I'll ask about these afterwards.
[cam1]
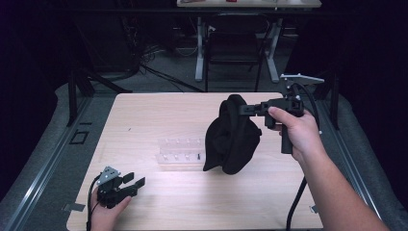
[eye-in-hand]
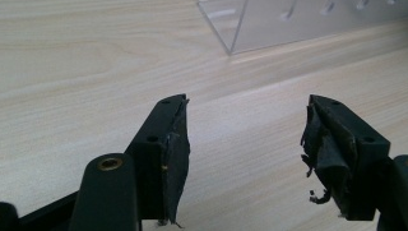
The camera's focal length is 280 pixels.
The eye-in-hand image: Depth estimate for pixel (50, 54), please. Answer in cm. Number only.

18.0

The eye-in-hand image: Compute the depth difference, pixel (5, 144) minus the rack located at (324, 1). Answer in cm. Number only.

-4.0

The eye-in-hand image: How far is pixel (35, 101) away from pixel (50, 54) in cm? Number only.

3.6

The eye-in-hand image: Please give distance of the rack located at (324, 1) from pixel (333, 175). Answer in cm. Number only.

15.2

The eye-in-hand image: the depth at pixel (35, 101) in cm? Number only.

16.0

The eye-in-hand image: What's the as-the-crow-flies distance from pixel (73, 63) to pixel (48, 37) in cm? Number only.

2.9

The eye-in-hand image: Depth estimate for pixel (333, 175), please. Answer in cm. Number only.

7.9

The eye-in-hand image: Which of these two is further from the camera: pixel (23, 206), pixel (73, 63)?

pixel (73, 63)

